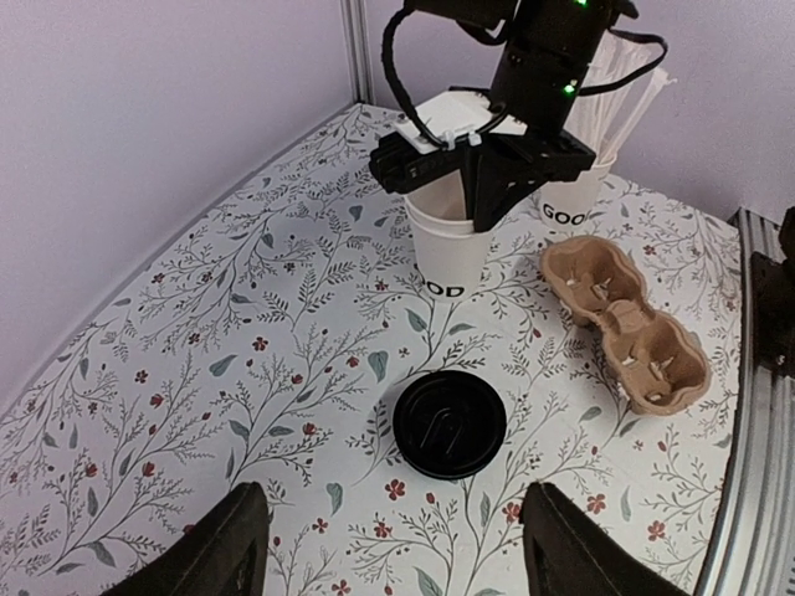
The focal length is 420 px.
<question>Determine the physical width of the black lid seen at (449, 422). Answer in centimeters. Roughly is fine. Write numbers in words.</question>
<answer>nine centimetres</answer>
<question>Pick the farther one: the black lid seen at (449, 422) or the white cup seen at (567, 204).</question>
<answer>the white cup</answer>
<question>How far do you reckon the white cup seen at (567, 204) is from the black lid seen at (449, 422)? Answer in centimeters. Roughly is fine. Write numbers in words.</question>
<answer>twenty-nine centimetres</answer>
